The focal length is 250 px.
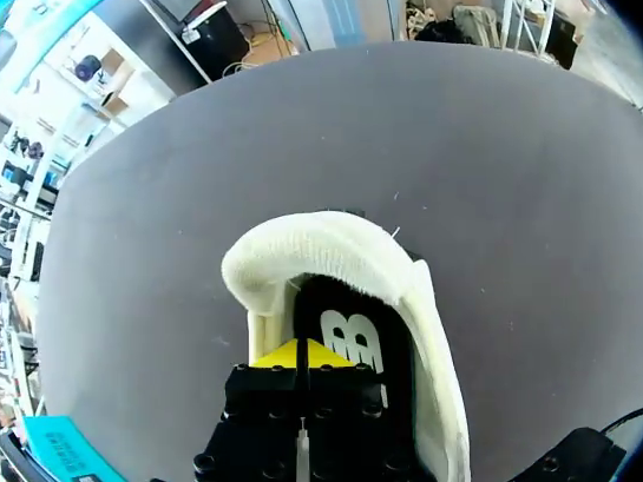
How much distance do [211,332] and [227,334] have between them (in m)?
0.016

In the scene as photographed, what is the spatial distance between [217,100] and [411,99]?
24.2cm

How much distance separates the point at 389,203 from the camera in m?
0.178

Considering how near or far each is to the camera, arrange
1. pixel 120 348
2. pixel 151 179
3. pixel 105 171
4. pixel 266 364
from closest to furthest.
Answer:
pixel 266 364
pixel 120 348
pixel 151 179
pixel 105 171

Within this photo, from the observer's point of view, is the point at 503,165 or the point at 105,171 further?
the point at 105,171

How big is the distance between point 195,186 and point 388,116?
8.07 inches

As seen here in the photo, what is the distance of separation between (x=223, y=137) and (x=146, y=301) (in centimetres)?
19.9

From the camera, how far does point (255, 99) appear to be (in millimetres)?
253

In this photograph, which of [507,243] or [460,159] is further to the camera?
[460,159]

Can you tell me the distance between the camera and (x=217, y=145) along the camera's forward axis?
24.4 centimetres

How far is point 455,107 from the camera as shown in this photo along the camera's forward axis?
18.8 cm

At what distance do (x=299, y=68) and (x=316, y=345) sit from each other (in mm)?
300

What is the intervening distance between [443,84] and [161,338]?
0.385 meters

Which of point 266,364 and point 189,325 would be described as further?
point 189,325

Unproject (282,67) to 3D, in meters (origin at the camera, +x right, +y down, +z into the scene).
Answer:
(-0.046, -0.224, 0.262)

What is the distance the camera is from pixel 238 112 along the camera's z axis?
0.253m

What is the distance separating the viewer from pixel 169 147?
0.273 meters

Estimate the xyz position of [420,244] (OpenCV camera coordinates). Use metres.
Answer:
(0.069, 0.002, 0.164)

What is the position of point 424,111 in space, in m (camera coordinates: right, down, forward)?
(0.096, -0.119, 0.194)

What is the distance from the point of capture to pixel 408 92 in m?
0.204

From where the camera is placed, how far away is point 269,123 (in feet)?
0.765

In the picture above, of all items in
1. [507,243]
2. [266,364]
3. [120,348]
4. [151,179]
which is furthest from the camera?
[151,179]

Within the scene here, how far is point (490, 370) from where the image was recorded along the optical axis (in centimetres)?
12.6
